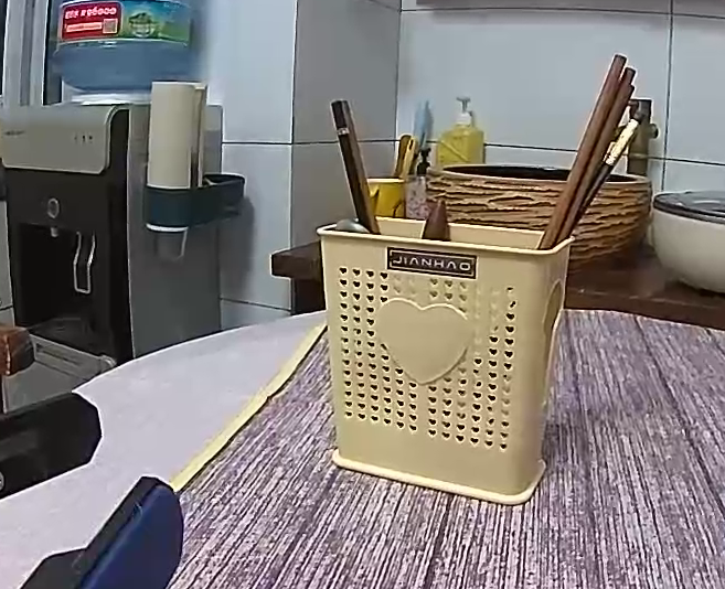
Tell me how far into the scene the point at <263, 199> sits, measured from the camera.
roughly 121.8 cm
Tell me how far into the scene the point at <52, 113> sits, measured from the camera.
roughly 104.7 cm
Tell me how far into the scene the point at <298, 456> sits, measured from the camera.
roughly 45.1 cm
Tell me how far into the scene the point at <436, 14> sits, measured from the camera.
roughly 140.3 cm
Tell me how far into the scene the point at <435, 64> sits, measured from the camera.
roughly 142.8 cm
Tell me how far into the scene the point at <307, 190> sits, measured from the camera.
roughly 123.2 cm
